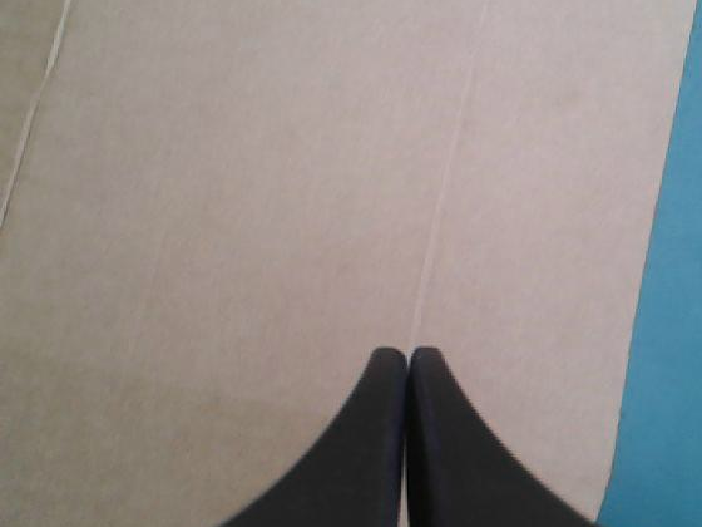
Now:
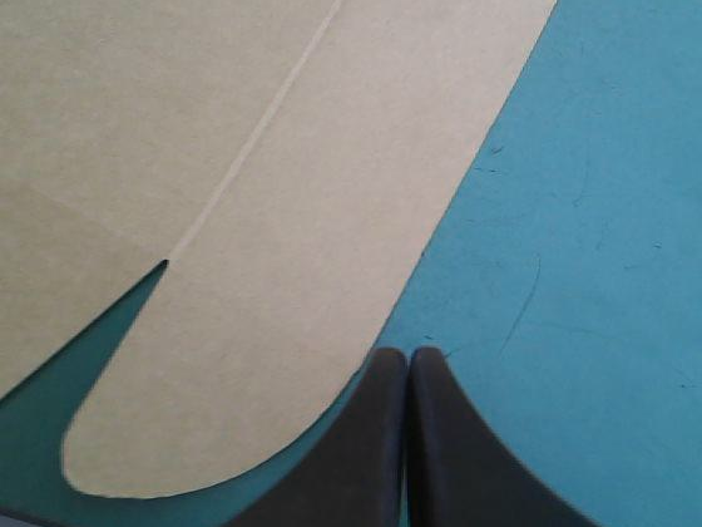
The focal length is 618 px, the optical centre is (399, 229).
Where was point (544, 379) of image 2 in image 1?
out of view
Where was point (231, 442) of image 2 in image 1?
out of view
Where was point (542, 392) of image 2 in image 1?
out of view
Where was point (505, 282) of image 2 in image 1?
hidden
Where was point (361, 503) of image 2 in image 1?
on the gripper
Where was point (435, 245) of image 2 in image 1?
hidden
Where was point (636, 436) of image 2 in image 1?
out of view
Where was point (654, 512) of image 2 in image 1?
out of view
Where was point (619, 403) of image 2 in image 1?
out of view
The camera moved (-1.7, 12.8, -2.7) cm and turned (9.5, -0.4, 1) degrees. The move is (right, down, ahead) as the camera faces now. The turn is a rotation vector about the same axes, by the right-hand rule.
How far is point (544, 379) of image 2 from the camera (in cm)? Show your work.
Same point in image 1: out of view, so can't triangulate
Depth ≈ 27.8 cm
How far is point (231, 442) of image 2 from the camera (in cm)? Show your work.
Same point in image 1: out of view, so can't triangulate
Depth ≈ 26.2 cm
